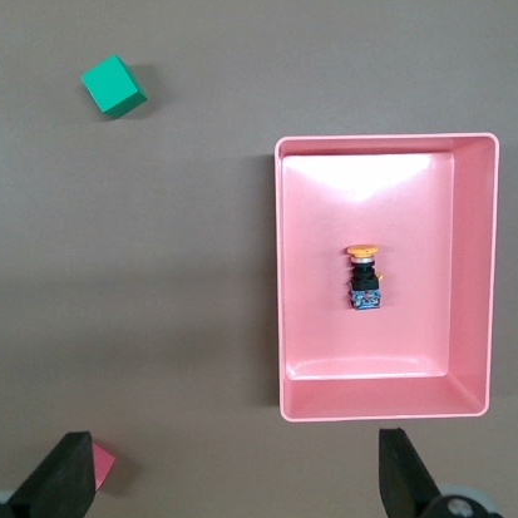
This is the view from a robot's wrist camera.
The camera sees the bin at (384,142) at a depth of 0.54 m.
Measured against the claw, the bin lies right.
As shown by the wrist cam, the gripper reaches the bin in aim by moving up.
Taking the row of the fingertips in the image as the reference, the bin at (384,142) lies above it.
